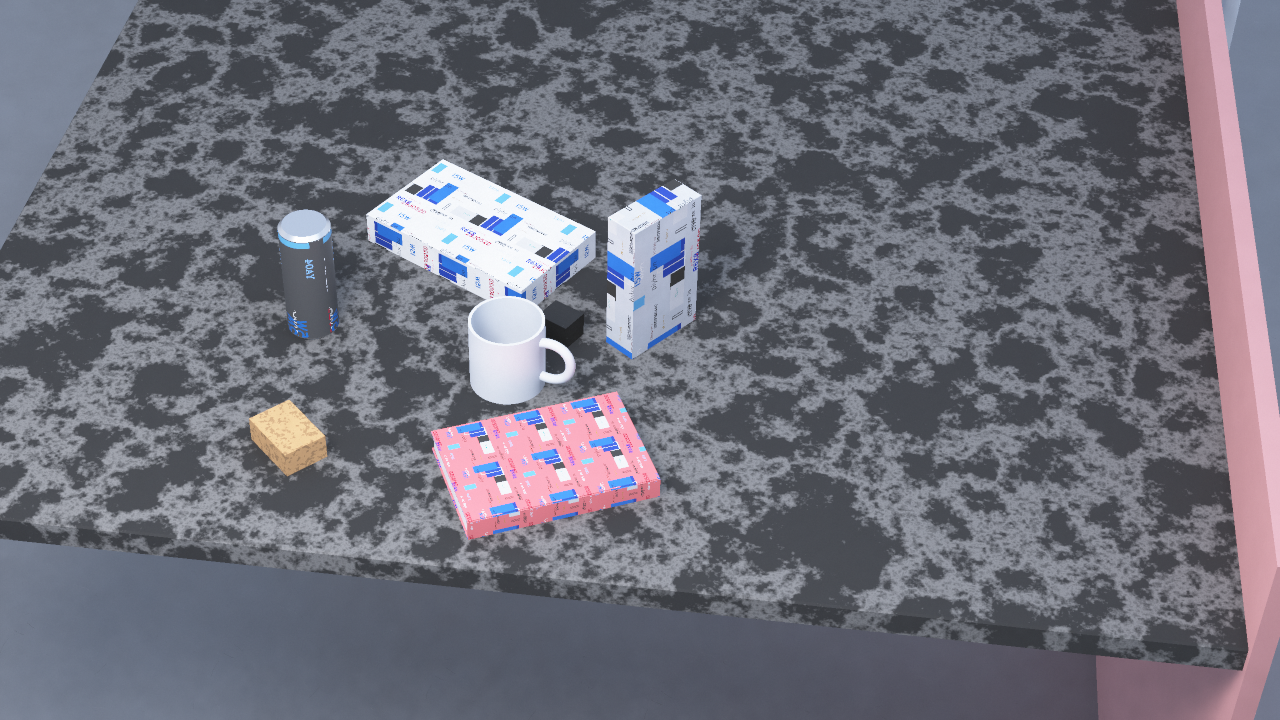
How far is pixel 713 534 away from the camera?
209.5 cm

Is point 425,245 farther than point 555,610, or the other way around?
point 555,610

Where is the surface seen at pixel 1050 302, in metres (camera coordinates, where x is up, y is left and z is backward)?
(0.061, -0.438, -2.367)

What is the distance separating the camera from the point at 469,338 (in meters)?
2.204

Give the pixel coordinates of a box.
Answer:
(288, 437)

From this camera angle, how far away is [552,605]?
3.031 m

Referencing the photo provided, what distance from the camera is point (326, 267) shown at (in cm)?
224.1

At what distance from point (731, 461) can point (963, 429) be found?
0.783ft

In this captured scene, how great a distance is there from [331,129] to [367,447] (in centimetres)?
54.3

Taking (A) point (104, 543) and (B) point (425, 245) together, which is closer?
(A) point (104, 543)

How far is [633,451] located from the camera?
2144mm

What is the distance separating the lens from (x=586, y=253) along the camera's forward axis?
2386mm

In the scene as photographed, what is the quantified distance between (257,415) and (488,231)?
35.7 cm

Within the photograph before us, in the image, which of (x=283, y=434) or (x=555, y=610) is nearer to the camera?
(x=283, y=434)

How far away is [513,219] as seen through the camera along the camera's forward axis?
2.395 m

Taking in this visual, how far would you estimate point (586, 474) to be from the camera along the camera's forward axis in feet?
6.952

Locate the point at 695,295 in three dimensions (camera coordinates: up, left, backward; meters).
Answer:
(0.067, -0.058, -2.309)

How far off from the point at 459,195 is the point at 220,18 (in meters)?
0.519
